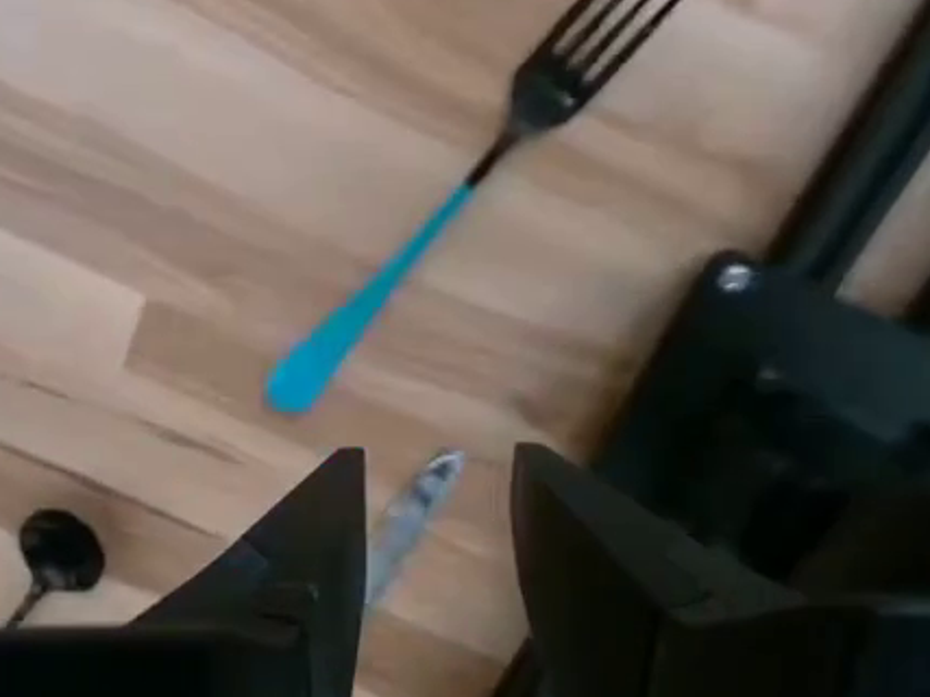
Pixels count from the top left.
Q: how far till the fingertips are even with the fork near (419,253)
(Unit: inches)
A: about 6.4 inches
